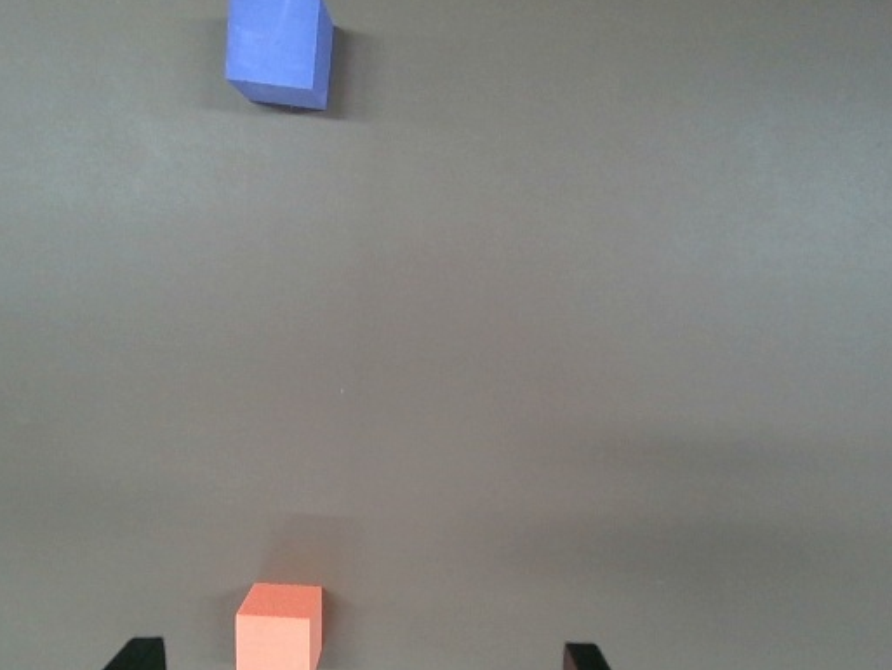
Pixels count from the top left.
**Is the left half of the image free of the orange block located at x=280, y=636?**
no

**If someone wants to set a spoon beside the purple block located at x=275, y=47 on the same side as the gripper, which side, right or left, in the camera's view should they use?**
right

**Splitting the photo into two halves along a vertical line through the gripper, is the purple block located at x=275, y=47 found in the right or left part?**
left

